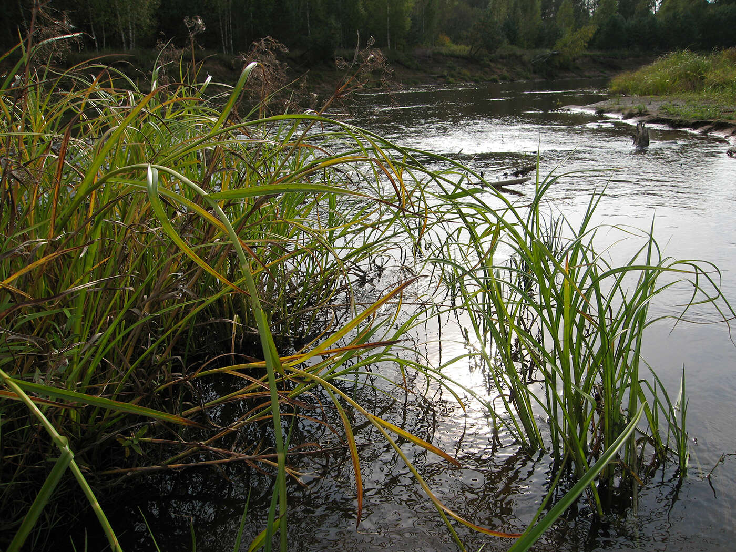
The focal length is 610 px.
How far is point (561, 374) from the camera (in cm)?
137.5
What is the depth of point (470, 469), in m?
1.483
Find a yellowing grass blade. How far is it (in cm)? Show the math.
Pixel: (103, 402)
Edge pixels: (12, 379), (202, 426)
Apparent size = sqrt((202 - 12)^2 + (426 - 379)^2) = 196 px
Actual size ≈ 33.1 cm
Distance from the camera = focal length * actual size / apparent size = 610 * 33.1 / 196 = 103.0 cm
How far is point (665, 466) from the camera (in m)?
1.463
